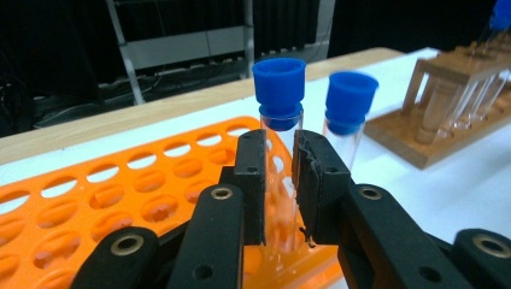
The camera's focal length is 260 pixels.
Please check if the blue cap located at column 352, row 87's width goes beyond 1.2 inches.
nope
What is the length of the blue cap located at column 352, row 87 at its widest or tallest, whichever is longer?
0.8 inches
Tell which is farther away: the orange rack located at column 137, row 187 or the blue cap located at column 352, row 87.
the orange rack
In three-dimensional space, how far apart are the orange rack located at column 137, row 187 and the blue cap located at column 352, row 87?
4.8 inches
